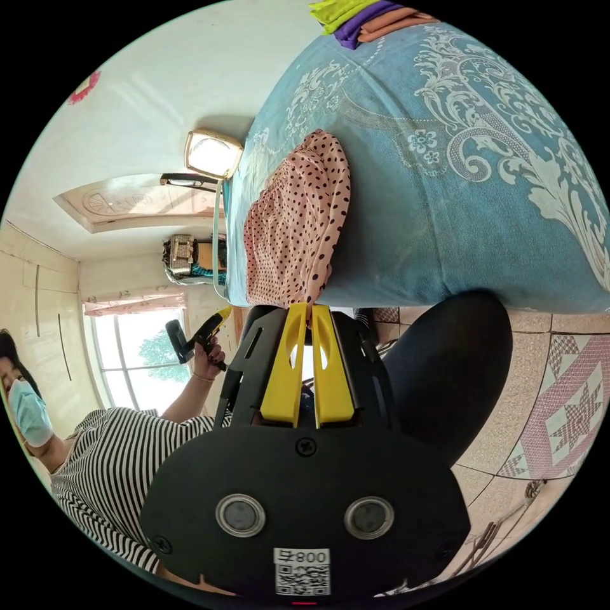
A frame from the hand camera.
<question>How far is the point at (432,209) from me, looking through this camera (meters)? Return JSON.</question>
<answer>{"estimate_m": 0.153}</answer>
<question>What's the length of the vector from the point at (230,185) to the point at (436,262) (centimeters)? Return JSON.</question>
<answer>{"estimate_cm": 166.4}</answer>
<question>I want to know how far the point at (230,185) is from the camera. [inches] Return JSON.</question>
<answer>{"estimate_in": 47.8}</answer>
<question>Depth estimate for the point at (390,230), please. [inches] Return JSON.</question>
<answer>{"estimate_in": 8.2}</answer>
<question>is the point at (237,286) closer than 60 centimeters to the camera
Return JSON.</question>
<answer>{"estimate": false}</answer>
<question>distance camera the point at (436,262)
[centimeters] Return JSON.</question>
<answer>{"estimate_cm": 16.3}</answer>
